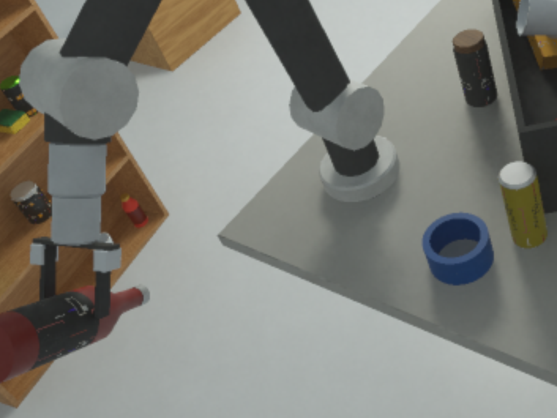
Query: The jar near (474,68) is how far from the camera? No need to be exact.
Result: 1.3 m
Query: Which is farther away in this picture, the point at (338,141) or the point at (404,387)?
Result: the point at (404,387)
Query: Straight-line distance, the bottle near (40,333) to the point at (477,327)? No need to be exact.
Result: 0.5 m
